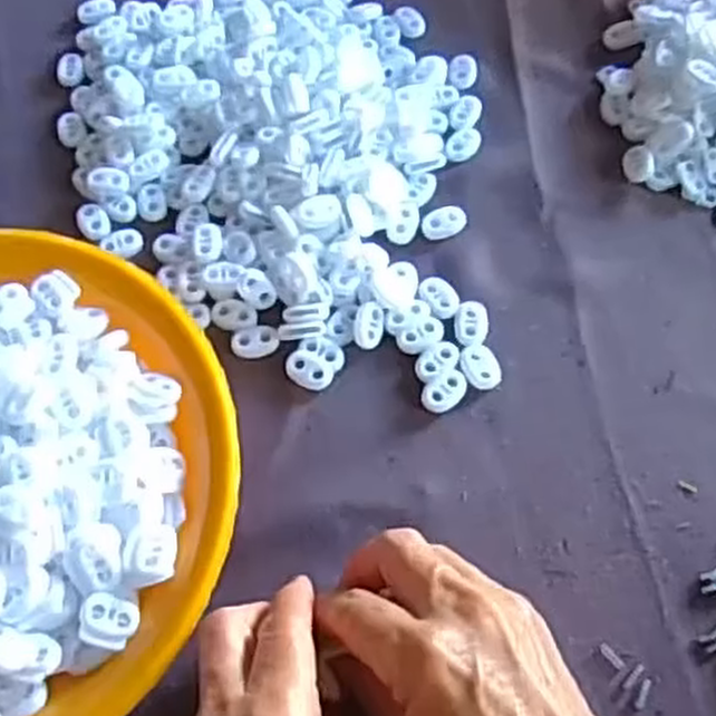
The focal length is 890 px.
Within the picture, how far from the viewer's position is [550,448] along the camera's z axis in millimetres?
399

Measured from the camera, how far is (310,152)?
456 mm

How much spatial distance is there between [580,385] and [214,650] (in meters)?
0.201

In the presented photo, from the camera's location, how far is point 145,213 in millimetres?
459

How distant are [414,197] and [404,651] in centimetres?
24.5

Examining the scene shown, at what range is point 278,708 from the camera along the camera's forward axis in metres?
0.284

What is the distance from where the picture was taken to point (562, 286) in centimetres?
43.6

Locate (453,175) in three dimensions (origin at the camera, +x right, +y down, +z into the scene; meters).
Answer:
(0.050, -0.096, 0.468)

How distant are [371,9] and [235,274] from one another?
0.199 meters

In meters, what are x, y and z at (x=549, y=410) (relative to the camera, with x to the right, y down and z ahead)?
(0.086, 0.024, 0.406)

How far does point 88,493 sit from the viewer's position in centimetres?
34.7

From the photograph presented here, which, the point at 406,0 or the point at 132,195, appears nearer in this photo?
the point at 132,195

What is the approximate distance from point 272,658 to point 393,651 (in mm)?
42

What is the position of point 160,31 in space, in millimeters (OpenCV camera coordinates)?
(-115, -189, 509)

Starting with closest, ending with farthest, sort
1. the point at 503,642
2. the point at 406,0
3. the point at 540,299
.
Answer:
1. the point at 503,642
2. the point at 540,299
3. the point at 406,0

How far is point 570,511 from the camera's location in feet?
1.269

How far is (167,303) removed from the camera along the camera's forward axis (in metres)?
0.393

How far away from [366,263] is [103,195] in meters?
0.145

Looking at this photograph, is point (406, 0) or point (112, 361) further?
point (406, 0)

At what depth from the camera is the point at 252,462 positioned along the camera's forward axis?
0.395 m

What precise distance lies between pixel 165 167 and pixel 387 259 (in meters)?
0.131

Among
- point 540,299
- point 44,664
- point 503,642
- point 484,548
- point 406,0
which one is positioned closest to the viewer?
point 503,642
